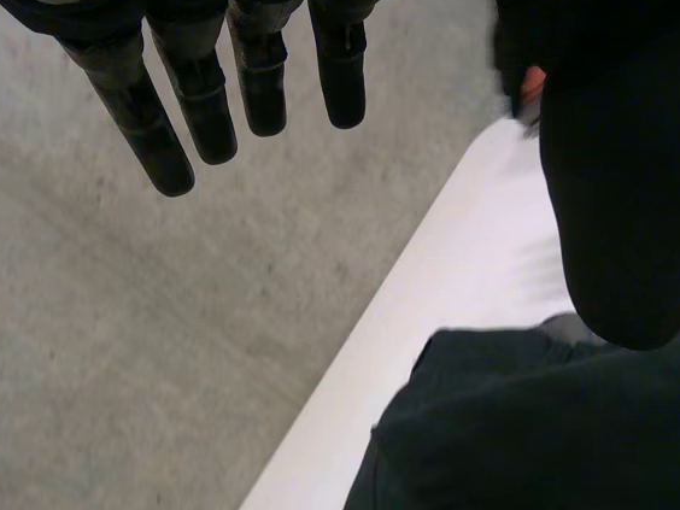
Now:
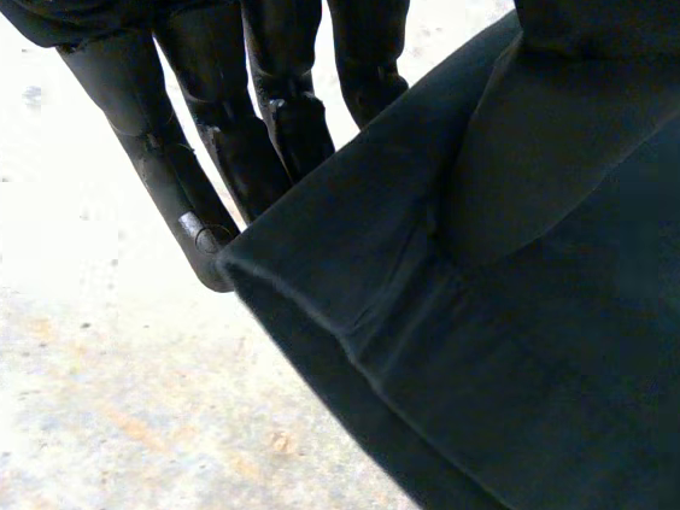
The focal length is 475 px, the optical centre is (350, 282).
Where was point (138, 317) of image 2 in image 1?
out of view
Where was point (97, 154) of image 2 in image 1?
out of view
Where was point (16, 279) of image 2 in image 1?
out of view
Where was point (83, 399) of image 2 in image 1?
out of view
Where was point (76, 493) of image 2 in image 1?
out of view
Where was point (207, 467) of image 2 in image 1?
out of view
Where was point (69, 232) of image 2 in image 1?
out of view
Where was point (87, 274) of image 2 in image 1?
out of view
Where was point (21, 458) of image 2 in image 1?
out of view
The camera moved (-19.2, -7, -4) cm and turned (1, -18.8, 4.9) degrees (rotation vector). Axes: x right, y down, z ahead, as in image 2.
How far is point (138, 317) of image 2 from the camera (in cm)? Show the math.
Same point in image 1: out of view, so can't triangulate
Depth ≈ 67.5 cm
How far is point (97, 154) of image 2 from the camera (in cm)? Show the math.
Same point in image 1: out of view, so can't triangulate
Depth ≈ 68.6 cm
